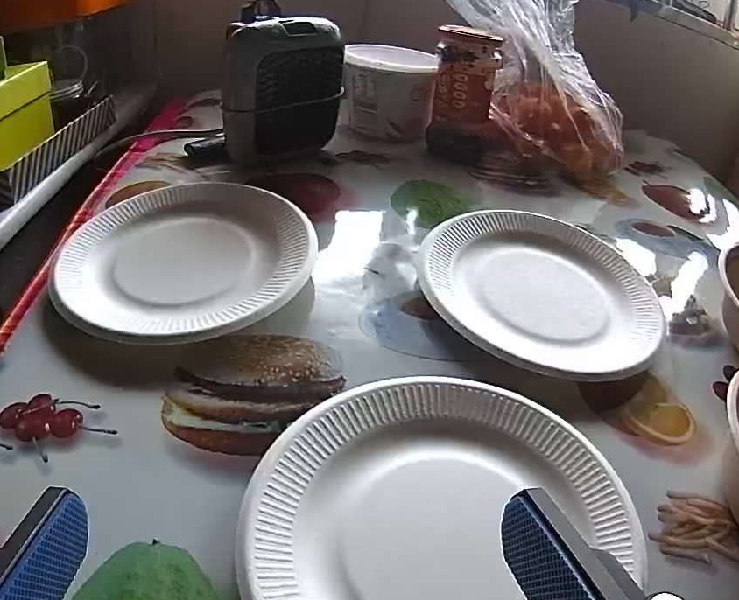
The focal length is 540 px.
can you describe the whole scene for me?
three white plates with ridged rims are set out on a table with a shiny, food-printed cover. behind them are a dark grey boxy device, a white tub, a jar and a clear plastic bag with something orange inside. the two jaws of a gripper poke in at the bottom, and parts of some bowls show at the right edge.
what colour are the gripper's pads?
the gripper's pads are blue.
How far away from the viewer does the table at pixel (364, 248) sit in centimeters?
37.9 centimetres
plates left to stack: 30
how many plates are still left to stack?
30 plates
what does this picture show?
it shows a gripper's view of a table with white plates on a glossy food-patterned cover, with a jar, a tub and a plastic bag at the back.
